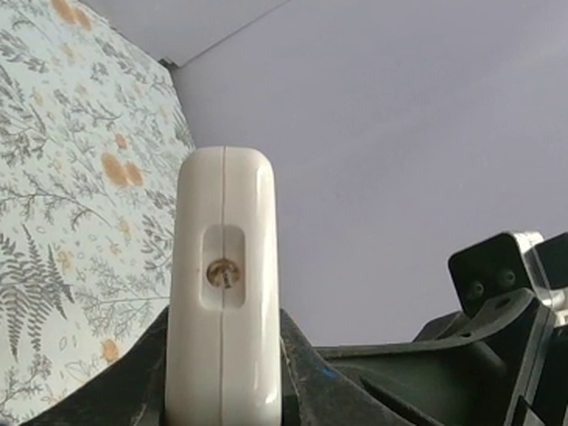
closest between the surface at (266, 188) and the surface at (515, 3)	surface at (266, 188)
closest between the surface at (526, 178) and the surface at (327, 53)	surface at (526, 178)
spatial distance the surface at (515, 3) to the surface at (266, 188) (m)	0.81
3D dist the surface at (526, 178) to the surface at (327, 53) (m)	0.32
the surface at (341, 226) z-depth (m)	0.83
